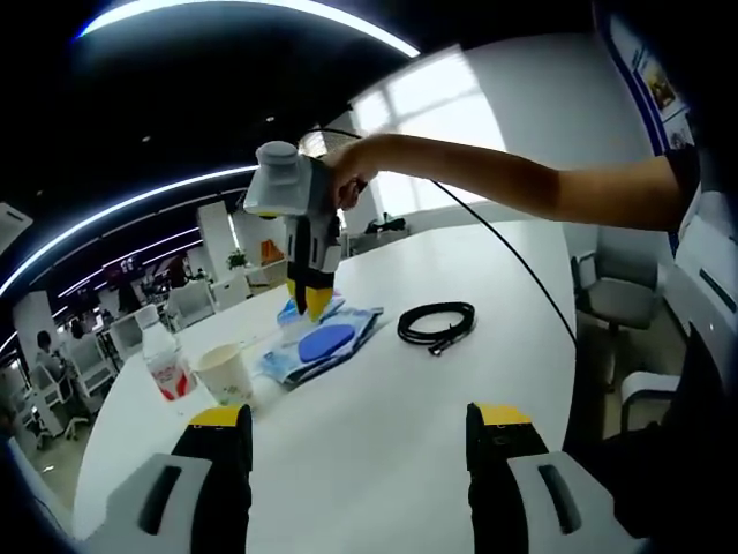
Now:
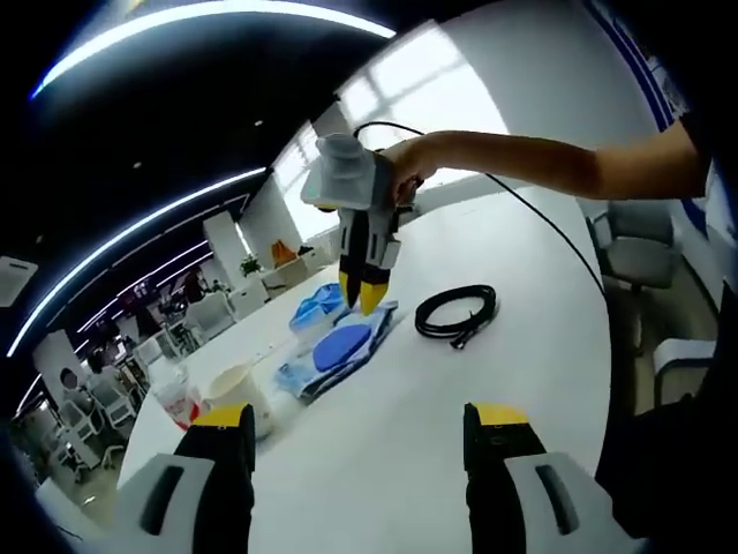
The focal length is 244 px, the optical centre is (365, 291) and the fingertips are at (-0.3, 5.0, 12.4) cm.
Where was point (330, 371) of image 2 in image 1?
[314, 362]
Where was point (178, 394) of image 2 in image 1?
[169, 361]
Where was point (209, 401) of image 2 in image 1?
[196, 373]
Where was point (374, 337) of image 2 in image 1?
[358, 337]
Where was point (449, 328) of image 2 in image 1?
[428, 336]
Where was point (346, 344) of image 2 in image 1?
[330, 341]
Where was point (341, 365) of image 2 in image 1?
[325, 358]
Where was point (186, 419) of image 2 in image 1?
[172, 388]
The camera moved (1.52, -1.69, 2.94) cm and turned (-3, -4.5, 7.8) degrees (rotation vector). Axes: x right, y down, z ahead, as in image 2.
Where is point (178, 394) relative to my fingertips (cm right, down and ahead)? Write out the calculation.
Match in image 1: (169, 361)
Lens distortion: too large to triangulate
Estimated depth ≈ 19.8 cm
Right of the camera ≈ -21.4 cm
Down from the camera ≈ 11.8 cm
Offset = (right, down, depth) − fingertips = (-21.4, 11.8, 19.8) − (-0.3, 5.0, 12.4) = (-21.1, 6.8, 7.4) cm
Between the fingers? no
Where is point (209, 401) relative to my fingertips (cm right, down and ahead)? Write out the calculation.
Match in image 1: (196, 373)
Lens distortion: too large to triangulate
Estimated depth ≈ 22.4 cm
Right of the camera ≈ -18.6 cm
Down from the camera ≈ 13.0 cm
Offset = (right, down, depth) − fingertips = (-18.6, 13.0, 22.4) − (-0.3, 5.0, 12.4) = (-18.3, 8.0, 10.0) cm
Between the fingers? no
